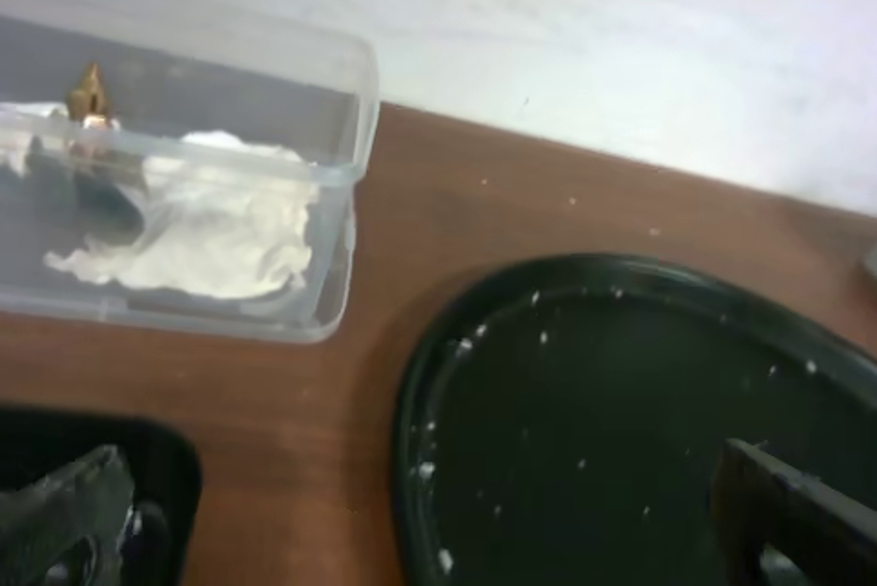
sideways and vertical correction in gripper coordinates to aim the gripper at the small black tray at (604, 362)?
Shift 10.6cm to the right and 13.4cm down.

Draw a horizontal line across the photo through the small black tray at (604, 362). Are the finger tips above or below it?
In the photo, the finger tips are below the small black tray at (604, 362).

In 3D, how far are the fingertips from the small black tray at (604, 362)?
It's 27.9cm.

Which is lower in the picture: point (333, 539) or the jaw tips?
In the picture, point (333, 539) appears lower than the jaw tips.

